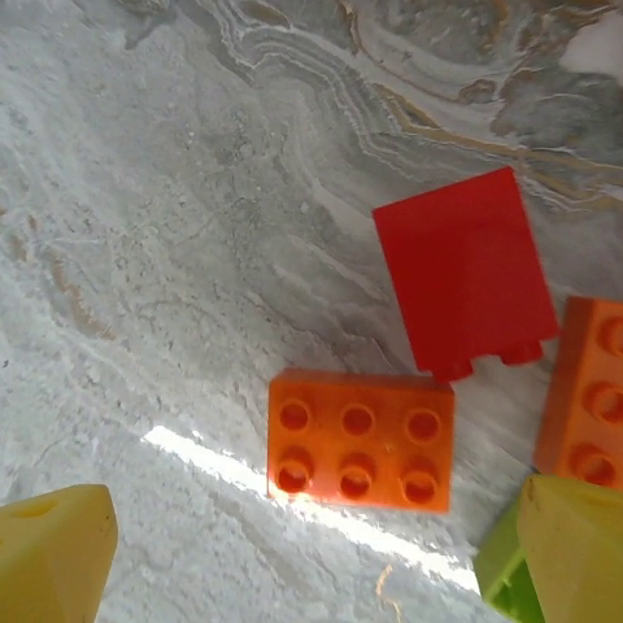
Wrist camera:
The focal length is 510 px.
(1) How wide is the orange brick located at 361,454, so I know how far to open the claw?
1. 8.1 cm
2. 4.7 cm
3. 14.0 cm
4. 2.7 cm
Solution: 2.
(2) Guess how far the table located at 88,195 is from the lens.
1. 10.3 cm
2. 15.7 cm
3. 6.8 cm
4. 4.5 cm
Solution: 2.
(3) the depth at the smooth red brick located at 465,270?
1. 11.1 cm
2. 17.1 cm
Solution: 1.
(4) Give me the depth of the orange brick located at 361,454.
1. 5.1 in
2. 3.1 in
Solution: 1.
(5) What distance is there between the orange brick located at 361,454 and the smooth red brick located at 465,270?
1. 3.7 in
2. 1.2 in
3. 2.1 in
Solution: 3.
